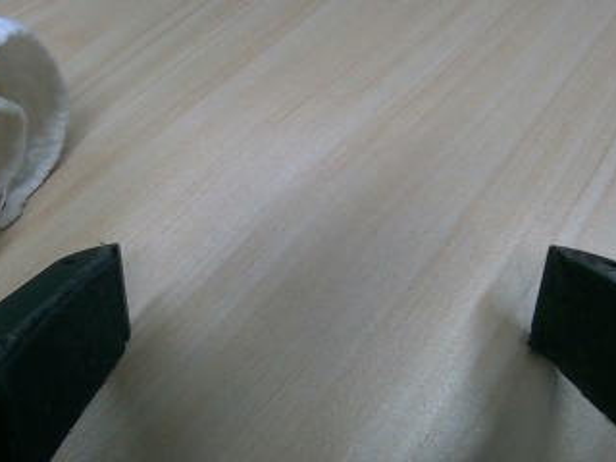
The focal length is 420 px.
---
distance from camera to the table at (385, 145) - 12.4 cm.
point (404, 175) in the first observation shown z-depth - 12.0 cm.
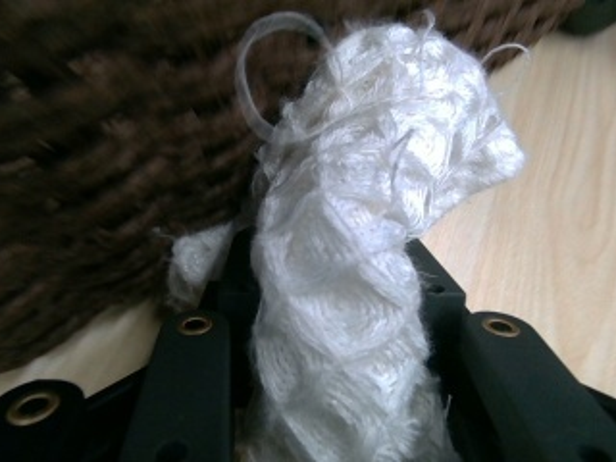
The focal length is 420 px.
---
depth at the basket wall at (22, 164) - 5.7 cm.
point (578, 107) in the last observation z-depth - 18.6 cm.
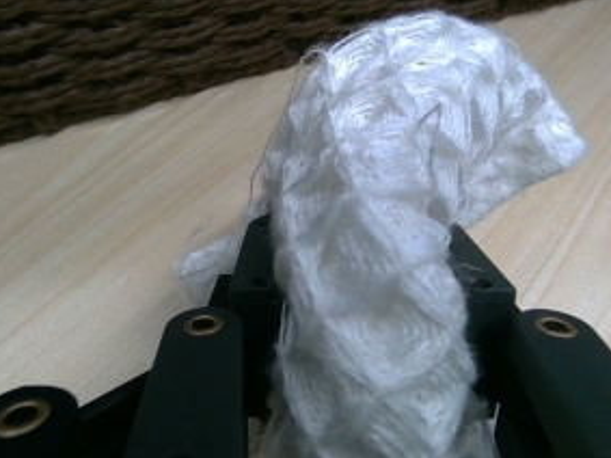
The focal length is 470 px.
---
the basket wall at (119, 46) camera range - 15.9 cm.
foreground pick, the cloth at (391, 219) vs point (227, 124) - The cloth at (391, 219).
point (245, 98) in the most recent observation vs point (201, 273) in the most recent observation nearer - Point (201, 273) in the most recent observation.
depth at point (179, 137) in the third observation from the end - 12.3 cm.
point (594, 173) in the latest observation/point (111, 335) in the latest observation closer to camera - Point (111, 335) in the latest observation.
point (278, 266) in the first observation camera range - 10.6 cm.
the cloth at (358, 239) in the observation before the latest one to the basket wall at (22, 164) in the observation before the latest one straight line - 5.1 cm.
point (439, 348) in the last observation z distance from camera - 6.5 cm.
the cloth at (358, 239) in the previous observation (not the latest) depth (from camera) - 6.8 cm.
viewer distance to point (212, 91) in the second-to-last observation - 7.1 cm.
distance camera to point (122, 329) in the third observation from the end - 8.4 cm.
